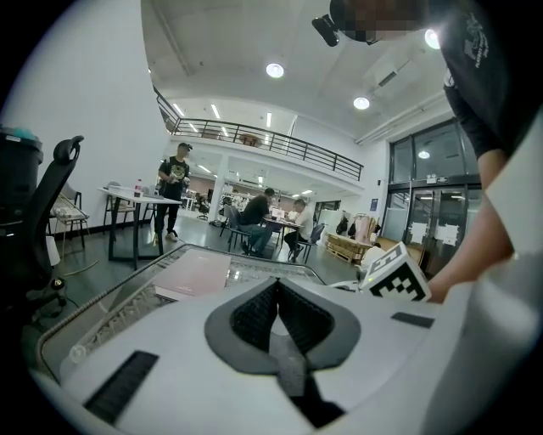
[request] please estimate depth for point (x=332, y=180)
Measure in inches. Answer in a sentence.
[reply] Point (x=332, y=180) is at a depth of 171.8 in.
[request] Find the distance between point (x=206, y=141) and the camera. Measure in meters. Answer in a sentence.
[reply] From where the picture was taken, point (x=206, y=141) is about 3.597 m away.
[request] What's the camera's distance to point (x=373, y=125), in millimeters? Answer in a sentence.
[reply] The distance between the lens and point (x=373, y=125) is 3655 mm.
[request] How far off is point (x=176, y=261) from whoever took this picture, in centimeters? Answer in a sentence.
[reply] The z-distance from the camera to point (x=176, y=261) is 31.6 cm.
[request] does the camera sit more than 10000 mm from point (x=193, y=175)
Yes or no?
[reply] No.
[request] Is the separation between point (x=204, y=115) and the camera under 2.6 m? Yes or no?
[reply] No.
